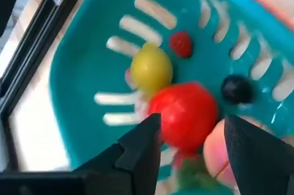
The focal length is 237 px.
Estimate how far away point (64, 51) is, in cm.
22.3
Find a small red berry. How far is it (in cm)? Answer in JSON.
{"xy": [181, 44], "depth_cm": 23.8}
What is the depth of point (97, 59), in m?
0.25
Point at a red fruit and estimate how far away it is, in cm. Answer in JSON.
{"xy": [184, 116], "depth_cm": 19.4}
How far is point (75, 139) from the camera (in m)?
0.18
